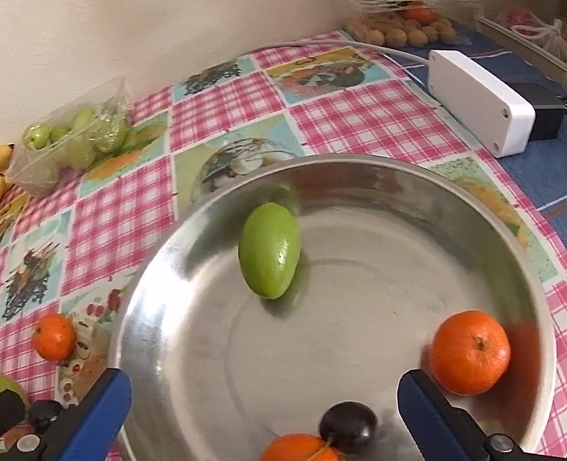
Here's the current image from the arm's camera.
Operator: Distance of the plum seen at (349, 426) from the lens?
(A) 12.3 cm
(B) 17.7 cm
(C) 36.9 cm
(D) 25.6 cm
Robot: (A) 12.3 cm
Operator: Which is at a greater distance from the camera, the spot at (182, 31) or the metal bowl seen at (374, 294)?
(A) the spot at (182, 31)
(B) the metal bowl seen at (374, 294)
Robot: (A) the spot at (182, 31)
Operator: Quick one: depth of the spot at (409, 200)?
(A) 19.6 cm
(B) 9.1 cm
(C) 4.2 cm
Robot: (A) 19.6 cm
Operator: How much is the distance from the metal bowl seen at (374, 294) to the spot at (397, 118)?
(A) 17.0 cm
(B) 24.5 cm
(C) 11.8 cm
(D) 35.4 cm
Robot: (A) 17.0 cm
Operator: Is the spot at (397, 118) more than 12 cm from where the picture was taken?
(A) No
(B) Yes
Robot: (B) Yes
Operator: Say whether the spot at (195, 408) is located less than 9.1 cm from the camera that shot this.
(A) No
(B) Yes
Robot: (A) No
